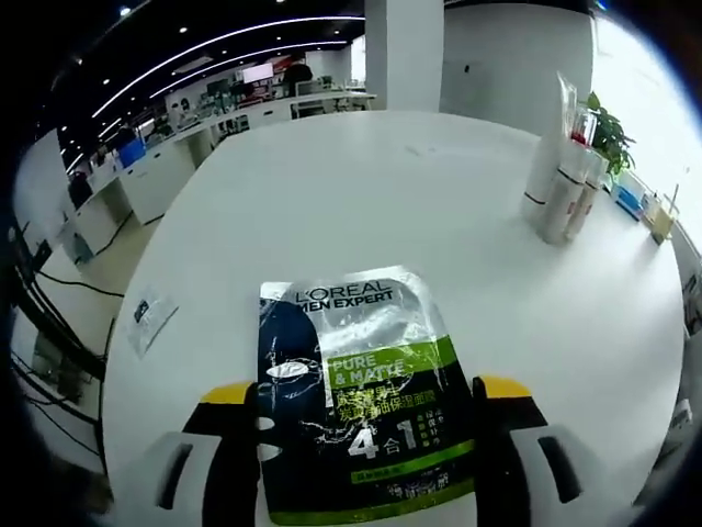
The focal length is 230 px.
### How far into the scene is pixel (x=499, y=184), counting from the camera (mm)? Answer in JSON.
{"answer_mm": 289}

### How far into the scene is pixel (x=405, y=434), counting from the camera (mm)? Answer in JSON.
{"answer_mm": 94}

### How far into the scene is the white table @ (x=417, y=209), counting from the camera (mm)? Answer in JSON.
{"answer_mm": 231}

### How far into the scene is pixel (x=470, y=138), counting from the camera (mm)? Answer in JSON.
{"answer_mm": 489}

